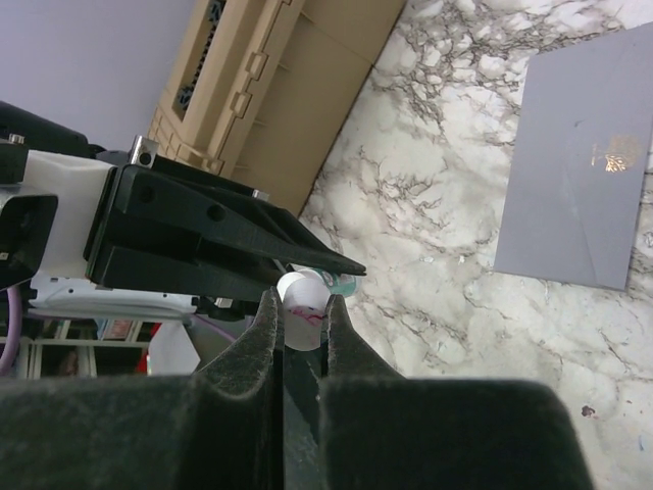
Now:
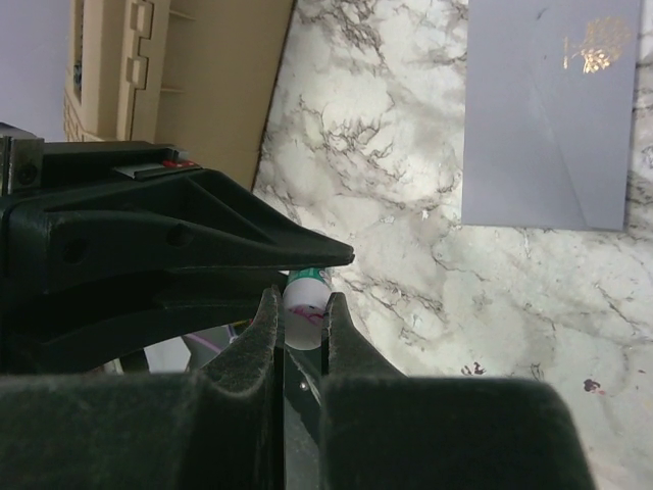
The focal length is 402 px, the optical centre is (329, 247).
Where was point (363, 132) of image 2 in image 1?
[416, 185]
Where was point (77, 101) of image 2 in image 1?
[175, 117]
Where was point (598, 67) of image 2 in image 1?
[617, 169]
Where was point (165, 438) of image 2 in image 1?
on the gripper
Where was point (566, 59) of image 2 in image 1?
[594, 159]
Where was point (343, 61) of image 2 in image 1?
[406, 126]
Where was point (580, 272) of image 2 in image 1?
[587, 319]
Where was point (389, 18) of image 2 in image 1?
[452, 102]
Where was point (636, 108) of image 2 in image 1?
[641, 203]
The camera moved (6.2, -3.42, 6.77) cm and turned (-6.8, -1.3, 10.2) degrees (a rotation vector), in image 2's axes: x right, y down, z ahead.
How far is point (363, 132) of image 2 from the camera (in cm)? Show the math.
Match in image 1: (416, 185)
Lens distortion: small
Without the rotation = (416, 185) rotated by (6.8, 1.3, -10.2) degrees = (411, 119)
Parallax in x = 411 - 363 = 48 px
Pixels from centre = 411 - 329 = 82 px
Depth = (focal length * move right - pixels from centre * move ahead) / parallax = (402 * 6.2 - 82 * 6.77) / 48 = (2492.4 - 555.14) / 48 = 1937.26 / 48 = 40.4 cm
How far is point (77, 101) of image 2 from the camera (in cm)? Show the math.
Match in image 1: (175, 117)
Lens distortion: small
Without the rotation = (175, 117) rotated by (6.8, 1.3, -10.2) degrees = (154, 94)
Parallax in x = 154 - 77 = 77 px
Pixels from centre = 154 - 329 = -175 px
Depth = (focal length * move right - pixels from centre * move ahead) / parallax = (402 * 6.2 - (-175) * 6.77) / 77 = (2492.4 - (-1184.75)) / 77 = 3677.15 / 77 = 47.8 cm
